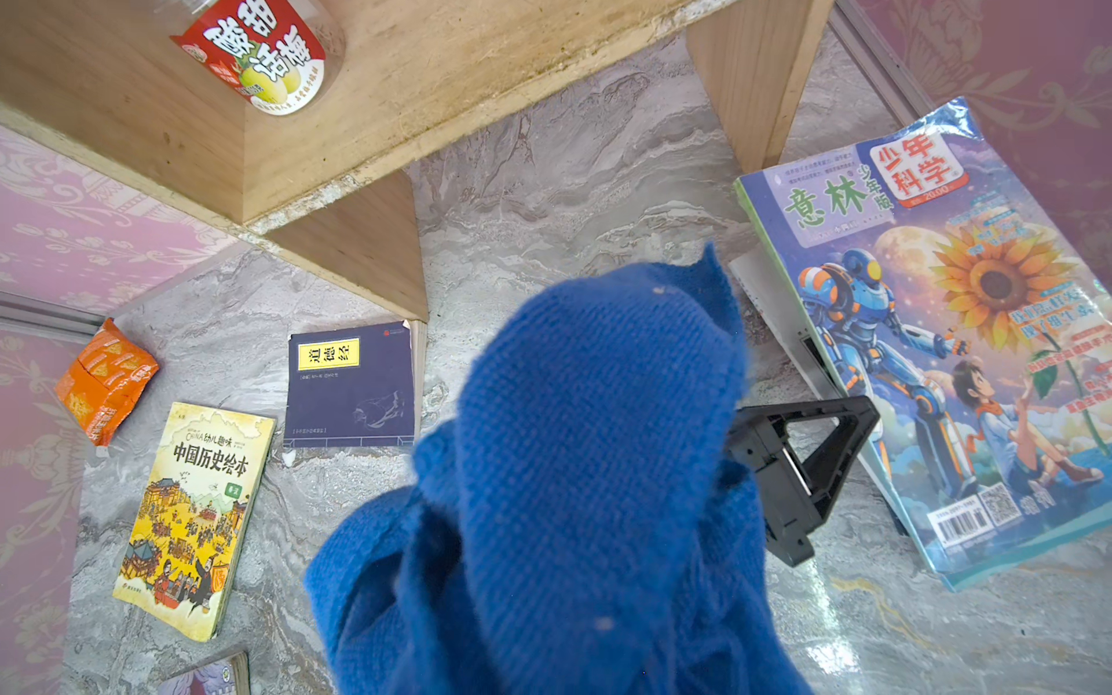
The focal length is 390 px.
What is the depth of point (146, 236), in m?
0.540
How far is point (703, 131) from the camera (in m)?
0.432
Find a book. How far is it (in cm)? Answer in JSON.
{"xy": [183, 548], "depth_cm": 48.1}
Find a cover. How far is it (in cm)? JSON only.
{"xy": [349, 401], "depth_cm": 46.0}
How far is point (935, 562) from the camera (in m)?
0.260
